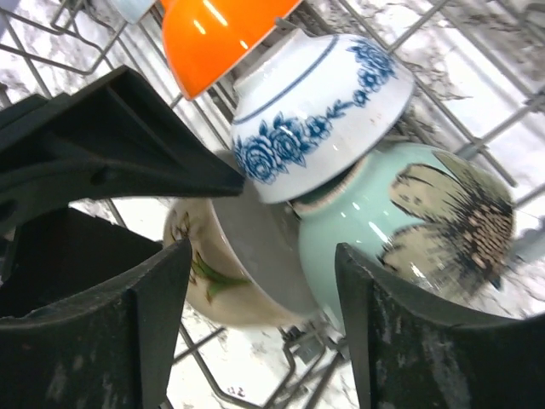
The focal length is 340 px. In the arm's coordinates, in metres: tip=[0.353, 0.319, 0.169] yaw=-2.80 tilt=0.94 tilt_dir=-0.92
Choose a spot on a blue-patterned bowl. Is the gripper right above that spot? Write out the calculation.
Blue-patterned bowl: pixel (322, 98)
Spot straight below the gripper: (339, 230)
Gap right in the image ~ 0.024 m, after correcting for the viewing angle (in raw pixels, the point is left of the landing spot)
Gap up in the image ~ 0.069 m
Image right, in the arm's axes = (cos(yaw), sin(yaw)) = (cos(-2.80), sin(-2.80)) = (-0.942, -0.335)
Image up, in the arm's axes = (-sin(yaw), cos(yaw)) = (0.335, -0.942)
Move = gap right * image right + gap up * image up = 0.024 * (-0.942, -0.335) + 0.069 * (0.335, -0.942) = (0.001, -0.073) m
New position = tip + move = (0.353, 0.319) + (0.001, -0.073) = (0.354, 0.246) m
Distance to move = sqrt(0.001**2 + (-0.073)**2) = 0.073 m
Lined up (within 0.02 m)? 0.073 >= 0.02, so no
